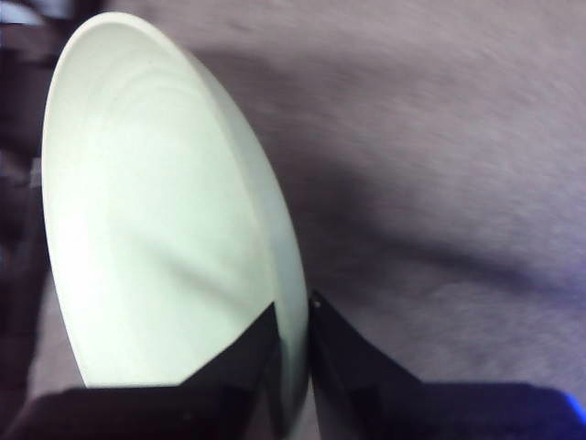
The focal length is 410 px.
- Distance from camera: which is greater, pixel (164, 312) or pixel (48, 346)?
A. pixel (48, 346)
B. pixel (164, 312)
- A
- Which of pixel (217, 153) and pixel (332, 203) is at the greater distance from the camera?
A. pixel (217, 153)
B. pixel (332, 203)
- B
- Pixel (456, 126) to pixel (543, 43), how far?
A. 10cm
B. 4cm
C. 7cm
D. 16cm
- B
